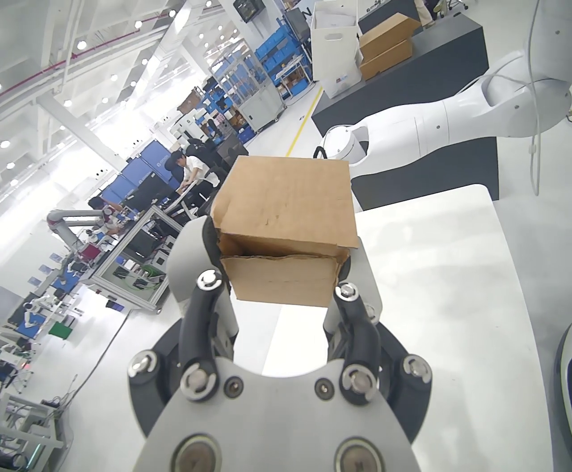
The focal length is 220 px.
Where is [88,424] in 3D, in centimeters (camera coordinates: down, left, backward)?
(217.1, 222.8, -221.7)

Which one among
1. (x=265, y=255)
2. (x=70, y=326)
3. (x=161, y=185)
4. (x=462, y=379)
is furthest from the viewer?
(x=70, y=326)

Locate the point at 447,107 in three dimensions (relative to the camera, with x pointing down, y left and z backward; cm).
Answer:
(-22.3, -28.6, -34.3)

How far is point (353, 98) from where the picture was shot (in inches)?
38.77

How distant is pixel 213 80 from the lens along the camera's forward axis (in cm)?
598.0

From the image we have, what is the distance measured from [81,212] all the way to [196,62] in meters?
6.634

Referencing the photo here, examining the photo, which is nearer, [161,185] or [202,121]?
[161,185]

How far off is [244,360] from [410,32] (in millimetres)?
2033

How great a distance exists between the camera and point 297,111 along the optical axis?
528.5 cm

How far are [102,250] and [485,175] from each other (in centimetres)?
380.3

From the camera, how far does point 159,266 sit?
9.615 feet

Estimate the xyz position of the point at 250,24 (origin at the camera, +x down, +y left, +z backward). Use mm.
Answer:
(-5805, 780, -5427)

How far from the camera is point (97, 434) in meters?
2.015

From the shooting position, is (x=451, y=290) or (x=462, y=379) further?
(x=451, y=290)

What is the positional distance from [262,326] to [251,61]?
264.85 inches

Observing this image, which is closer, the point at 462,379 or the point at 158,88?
the point at 462,379

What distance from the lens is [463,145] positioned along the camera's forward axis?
992 mm

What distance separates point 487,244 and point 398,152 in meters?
0.317

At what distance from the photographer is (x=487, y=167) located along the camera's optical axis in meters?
1.033

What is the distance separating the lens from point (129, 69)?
19.425 ft

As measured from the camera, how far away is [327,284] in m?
0.131

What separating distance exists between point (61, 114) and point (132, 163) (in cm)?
203.9

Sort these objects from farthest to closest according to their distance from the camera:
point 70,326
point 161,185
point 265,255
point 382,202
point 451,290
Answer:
point 70,326, point 161,185, point 382,202, point 451,290, point 265,255
